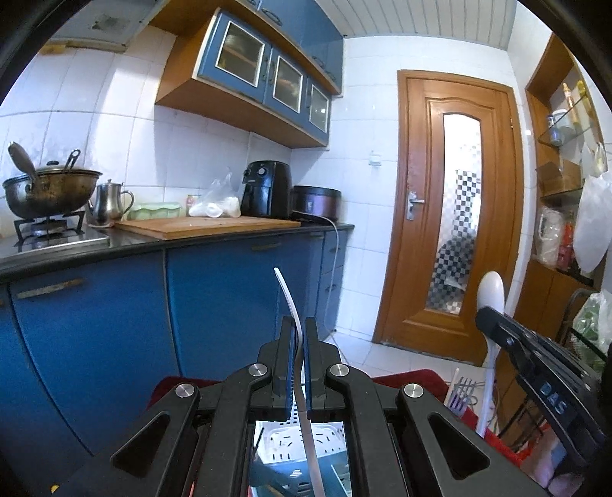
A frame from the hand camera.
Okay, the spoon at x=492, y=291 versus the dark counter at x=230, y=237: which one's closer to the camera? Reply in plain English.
Of the dark counter at x=230, y=237 and the spoon at x=492, y=291, the one nearer the lens is the spoon.

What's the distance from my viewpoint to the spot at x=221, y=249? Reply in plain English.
Looking through the camera, the spot at x=221, y=249 is about 61.6 cm away.

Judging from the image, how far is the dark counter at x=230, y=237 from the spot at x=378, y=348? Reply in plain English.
Taking depth into account, the dark counter at x=230, y=237 and the spot at x=378, y=348 are 129.4 cm apart.

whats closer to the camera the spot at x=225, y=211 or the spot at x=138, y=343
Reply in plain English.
Measured from the camera, the closer of the spot at x=225, y=211 and the spot at x=138, y=343 is the spot at x=138, y=343.

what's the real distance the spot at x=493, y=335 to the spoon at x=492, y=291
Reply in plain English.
Measured in 3D, the distance from the spot at x=493, y=335 to the spoon at x=492, y=291 is 3.9 cm.

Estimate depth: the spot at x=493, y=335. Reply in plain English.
The picture puts the spot at x=493, y=335 at a depth of 11.3 cm.

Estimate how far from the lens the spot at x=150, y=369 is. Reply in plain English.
The distance between the lens and the spot at x=150, y=369 is 45.1 cm.

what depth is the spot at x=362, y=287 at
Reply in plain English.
The distance between the camera and the spot at x=362, y=287 comes out to 154.7 cm.

